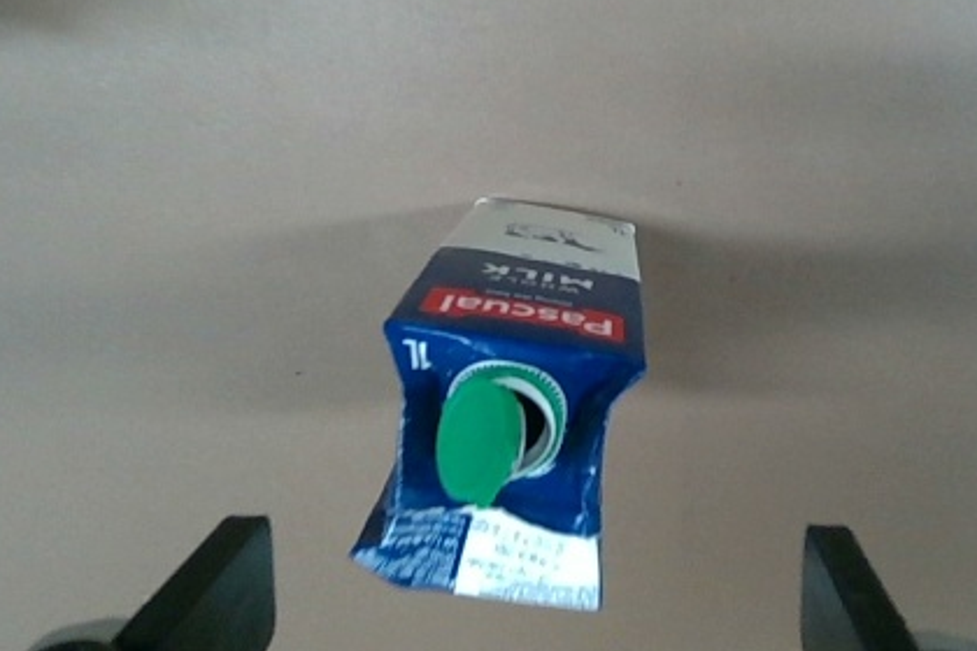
Operator: left/right distance from the fingertips to the green cap at x=482, y=431
Robot: Left by 1.8 cm
Operator: Along the gripper's axis, how far is the green cap at x=482, y=431 ahead of the jaws?
Robot: 6.3 cm
